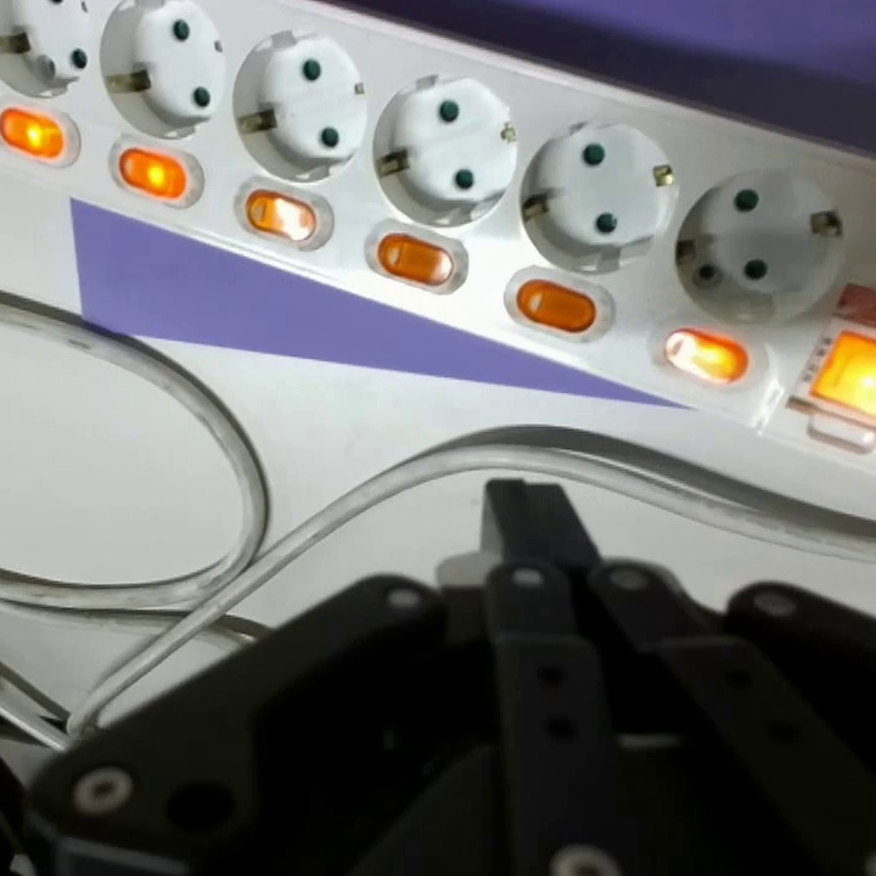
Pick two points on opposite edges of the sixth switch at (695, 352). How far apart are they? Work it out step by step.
True size ≈ 2.3 cm
Endpoints: (666, 342), (747, 370)
Size in pixels = √((747 - 666)² + (370 - 342)²) = 86 px
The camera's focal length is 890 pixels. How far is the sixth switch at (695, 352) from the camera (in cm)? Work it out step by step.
Depth = focal length · true size / size in pixels = 890 · 2.3 / 86 = 23.8 cm
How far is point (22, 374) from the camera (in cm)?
36.0
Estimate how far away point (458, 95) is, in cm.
24.7
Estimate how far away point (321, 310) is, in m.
0.310
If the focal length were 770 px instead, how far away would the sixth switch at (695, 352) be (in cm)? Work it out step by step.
Depth = focal length · true size / size in pixels = 770 · 2.3 / 86 = 20.6 cm
